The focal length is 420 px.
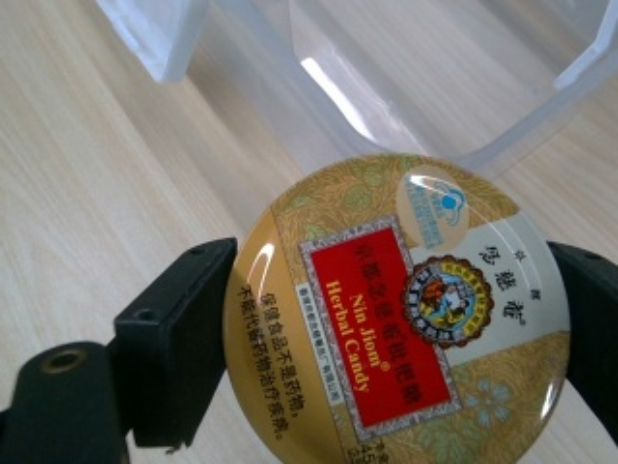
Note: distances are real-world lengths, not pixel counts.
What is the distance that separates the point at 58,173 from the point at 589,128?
0.316 metres

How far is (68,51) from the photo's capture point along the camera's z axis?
0.272 meters

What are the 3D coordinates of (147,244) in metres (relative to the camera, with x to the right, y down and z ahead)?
(-0.085, 0.007, 0.232)

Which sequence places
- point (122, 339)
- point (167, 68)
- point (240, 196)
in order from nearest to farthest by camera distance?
1. point (122, 339)
2. point (167, 68)
3. point (240, 196)

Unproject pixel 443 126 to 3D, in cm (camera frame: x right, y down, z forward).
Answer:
(8.2, -6.4, 24.9)

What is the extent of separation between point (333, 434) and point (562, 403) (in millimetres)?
181

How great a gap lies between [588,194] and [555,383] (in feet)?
0.674

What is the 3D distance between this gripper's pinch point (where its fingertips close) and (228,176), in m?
0.151

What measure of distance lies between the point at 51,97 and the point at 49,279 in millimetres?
111

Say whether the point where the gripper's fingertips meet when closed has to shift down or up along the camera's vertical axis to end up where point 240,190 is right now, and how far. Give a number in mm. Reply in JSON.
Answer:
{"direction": "up", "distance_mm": 30}

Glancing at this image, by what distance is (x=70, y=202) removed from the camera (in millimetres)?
241

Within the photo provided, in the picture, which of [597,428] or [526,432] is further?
[597,428]

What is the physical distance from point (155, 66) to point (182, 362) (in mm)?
171

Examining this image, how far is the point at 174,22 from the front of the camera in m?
0.182

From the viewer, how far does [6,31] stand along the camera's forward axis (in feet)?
0.909

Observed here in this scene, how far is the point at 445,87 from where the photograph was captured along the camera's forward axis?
0.258 m

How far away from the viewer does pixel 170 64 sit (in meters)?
0.194

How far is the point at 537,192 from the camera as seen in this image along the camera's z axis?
0.234 m

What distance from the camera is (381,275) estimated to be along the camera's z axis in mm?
79

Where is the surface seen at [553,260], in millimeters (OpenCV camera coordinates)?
(48, 5, 78)

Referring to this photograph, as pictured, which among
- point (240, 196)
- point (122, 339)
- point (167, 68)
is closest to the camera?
point (122, 339)

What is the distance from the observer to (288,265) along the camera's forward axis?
0.267 feet

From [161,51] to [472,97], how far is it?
7.06 inches

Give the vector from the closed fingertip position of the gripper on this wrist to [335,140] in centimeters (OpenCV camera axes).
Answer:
(-0.3, -6.1, 13.6)

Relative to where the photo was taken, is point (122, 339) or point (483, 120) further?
point (483, 120)

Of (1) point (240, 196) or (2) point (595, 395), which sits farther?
(1) point (240, 196)

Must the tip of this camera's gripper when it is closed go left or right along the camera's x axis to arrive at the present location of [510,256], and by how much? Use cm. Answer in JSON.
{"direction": "right", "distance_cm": 2.0}
